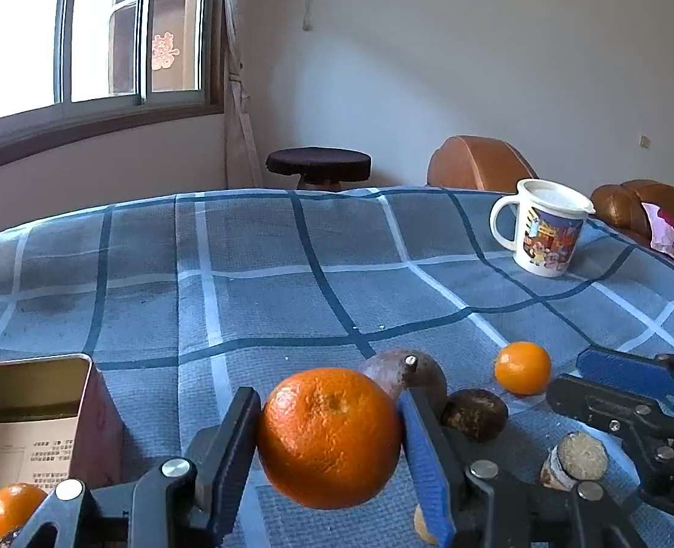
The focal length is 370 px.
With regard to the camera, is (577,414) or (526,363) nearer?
(577,414)

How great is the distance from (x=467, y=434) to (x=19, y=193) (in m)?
1.337

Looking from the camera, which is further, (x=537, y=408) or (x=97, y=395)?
(x=537, y=408)

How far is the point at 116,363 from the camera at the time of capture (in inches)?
8.88

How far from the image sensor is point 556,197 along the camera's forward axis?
1.294 ft

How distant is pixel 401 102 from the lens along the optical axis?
228.5cm

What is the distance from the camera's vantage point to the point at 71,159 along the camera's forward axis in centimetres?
108.0

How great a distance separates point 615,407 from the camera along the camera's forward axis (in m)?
0.107

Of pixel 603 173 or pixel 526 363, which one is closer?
pixel 526 363

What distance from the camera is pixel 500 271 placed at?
403mm

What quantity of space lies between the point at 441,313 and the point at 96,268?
0.320 m

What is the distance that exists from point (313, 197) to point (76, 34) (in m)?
1.469

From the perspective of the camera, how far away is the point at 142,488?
62 millimetres

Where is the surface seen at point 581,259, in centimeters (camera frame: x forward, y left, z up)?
(41.6, -32.2, 2.4)

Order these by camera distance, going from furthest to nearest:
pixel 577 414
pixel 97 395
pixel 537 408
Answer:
1. pixel 537 408
2. pixel 97 395
3. pixel 577 414

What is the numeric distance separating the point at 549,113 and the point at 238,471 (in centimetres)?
273.7

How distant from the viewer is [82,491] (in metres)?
0.057

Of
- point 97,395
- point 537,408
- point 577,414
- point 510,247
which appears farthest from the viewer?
point 510,247

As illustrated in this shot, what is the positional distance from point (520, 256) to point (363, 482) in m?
0.403

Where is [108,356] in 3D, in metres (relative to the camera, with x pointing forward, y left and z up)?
(0.231, 0.166, -0.058)

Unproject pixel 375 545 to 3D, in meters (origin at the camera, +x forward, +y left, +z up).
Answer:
(0.132, -0.018, -0.118)

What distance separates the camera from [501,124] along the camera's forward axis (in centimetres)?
220.1

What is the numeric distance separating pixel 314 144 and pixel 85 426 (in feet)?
8.474
